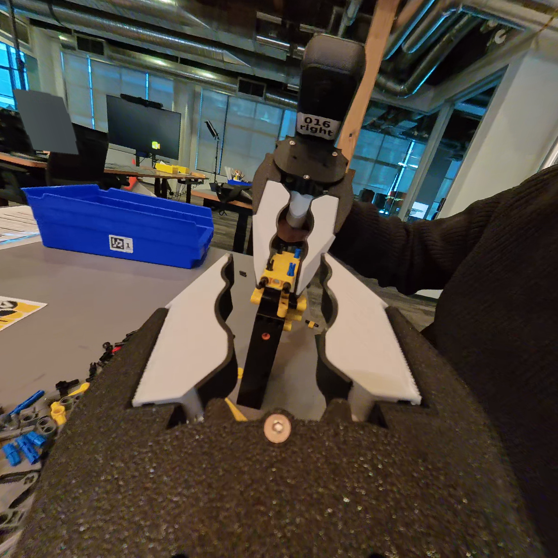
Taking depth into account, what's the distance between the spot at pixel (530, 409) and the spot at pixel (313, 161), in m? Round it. 0.28 m
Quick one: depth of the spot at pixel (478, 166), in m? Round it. 2.36 m
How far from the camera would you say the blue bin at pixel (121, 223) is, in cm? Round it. 43 cm
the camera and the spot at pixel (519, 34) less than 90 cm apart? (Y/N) N
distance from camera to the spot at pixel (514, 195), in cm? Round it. 28 cm
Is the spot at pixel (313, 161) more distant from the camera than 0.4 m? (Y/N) N
